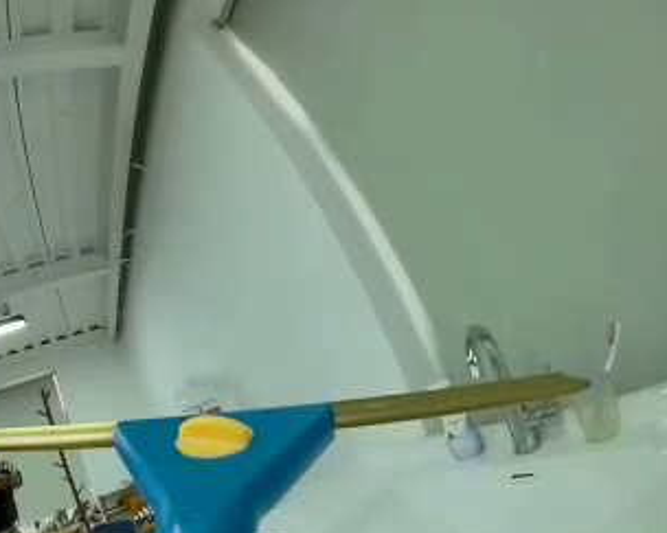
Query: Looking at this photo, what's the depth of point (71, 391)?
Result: 304.1cm
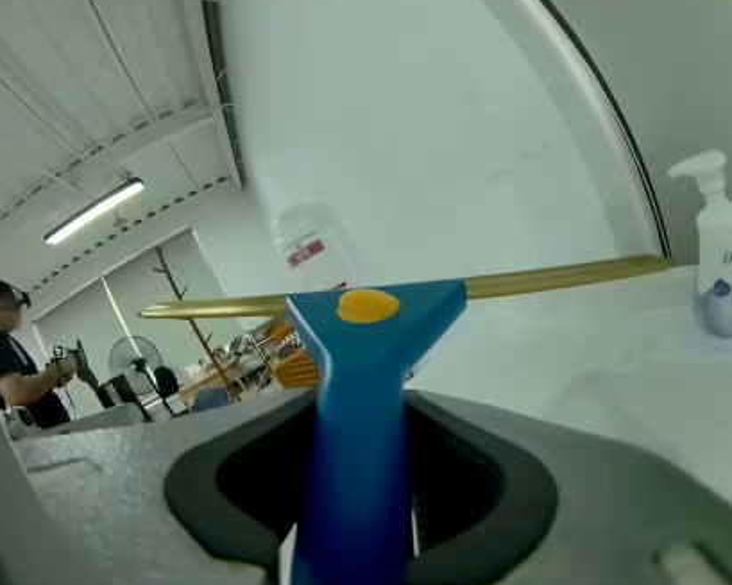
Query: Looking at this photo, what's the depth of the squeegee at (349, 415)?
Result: 8.2cm
